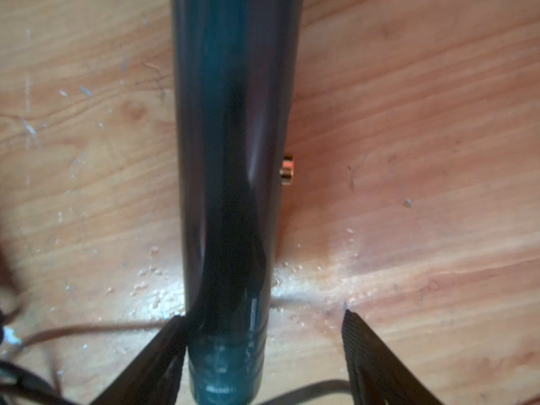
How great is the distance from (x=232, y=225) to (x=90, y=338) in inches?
4.60

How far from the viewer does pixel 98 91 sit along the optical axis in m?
0.092

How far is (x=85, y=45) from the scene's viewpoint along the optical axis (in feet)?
0.287

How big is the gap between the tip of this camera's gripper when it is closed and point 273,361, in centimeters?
4.9

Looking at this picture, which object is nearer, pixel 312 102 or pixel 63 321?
pixel 312 102

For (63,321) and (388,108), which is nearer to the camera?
(388,108)

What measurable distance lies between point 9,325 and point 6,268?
1.31 inches

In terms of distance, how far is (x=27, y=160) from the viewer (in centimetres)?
9.9

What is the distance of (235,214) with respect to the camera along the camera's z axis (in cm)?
7.3

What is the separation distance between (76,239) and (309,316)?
0.402ft

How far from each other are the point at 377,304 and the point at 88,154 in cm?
15.5

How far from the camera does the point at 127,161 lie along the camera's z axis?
99 mm

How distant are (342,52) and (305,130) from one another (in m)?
0.031

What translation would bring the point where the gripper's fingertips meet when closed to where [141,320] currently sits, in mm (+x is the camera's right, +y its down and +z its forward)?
(-68, 10, 25)

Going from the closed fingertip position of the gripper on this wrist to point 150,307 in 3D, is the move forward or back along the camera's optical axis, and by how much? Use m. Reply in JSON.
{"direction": "forward", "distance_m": 0.023}

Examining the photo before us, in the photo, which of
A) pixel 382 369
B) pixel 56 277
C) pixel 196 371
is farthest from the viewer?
pixel 56 277

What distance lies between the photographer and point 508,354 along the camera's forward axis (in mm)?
129

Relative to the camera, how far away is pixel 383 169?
102 millimetres

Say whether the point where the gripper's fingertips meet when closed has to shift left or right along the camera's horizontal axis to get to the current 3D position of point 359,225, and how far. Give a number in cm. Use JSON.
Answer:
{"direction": "right", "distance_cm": 4.3}

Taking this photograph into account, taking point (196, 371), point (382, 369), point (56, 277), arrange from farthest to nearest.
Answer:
1. point (56, 277)
2. point (196, 371)
3. point (382, 369)

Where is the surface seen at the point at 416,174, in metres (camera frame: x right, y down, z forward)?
(0.066, -0.012, 0.102)

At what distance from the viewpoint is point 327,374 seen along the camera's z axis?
0.133 m

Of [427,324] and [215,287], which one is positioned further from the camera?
[427,324]

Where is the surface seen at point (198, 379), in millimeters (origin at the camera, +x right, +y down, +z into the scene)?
(-30, 68, 95)

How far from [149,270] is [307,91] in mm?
108

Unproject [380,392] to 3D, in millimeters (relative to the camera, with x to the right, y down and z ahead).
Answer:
(33, 52, 69)

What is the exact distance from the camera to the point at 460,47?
9.0cm
